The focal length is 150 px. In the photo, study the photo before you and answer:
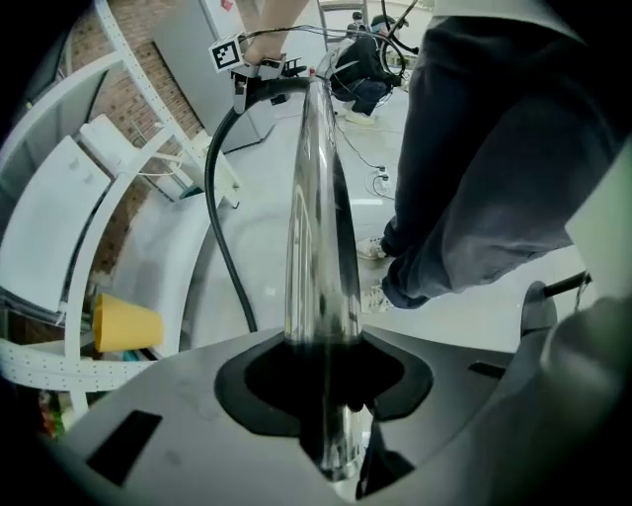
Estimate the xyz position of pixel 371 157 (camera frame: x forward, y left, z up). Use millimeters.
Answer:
(869, -341, 625)

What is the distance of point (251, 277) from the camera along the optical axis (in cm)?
67.1

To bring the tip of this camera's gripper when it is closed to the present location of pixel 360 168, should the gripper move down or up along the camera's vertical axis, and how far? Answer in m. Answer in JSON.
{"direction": "up", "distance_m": 0.570}

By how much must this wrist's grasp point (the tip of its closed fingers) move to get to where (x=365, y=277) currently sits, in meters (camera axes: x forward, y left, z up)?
(0.490, -0.180, -0.051)

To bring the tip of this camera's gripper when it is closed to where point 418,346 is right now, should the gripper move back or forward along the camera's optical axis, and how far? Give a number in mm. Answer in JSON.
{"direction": "back", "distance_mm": 45}

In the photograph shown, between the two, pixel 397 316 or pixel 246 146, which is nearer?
pixel 397 316

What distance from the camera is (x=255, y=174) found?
0.986 meters

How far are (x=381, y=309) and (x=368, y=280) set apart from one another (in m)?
0.129

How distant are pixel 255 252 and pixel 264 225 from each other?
15.7 centimetres

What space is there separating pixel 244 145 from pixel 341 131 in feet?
3.066

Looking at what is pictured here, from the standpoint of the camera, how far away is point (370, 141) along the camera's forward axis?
948 millimetres

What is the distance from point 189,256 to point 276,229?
17.68 inches

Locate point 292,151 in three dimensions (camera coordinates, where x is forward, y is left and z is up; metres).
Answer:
(1.031, 0.214, 0.781)

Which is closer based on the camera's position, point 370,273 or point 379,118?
point 370,273

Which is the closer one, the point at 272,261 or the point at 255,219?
the point at 272,261

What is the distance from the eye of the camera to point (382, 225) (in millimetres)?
677

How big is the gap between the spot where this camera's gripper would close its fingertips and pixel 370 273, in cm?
53.3

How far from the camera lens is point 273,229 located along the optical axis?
2.480 feet

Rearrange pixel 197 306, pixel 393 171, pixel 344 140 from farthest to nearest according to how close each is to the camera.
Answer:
pixel 344 140 > pixel 393 171 > pixel 197 306

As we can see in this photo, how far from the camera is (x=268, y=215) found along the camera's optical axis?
800 mm

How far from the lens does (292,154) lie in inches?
39.95

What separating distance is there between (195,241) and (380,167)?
1.098 metres

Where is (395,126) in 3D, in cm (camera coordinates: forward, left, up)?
(103.1, -67.8, 113.9)

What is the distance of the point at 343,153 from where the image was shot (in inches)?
36.36

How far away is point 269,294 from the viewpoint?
0.630 meters

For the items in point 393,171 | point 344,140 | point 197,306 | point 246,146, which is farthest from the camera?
point 246,146

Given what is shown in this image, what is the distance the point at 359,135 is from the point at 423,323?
1.312 meters
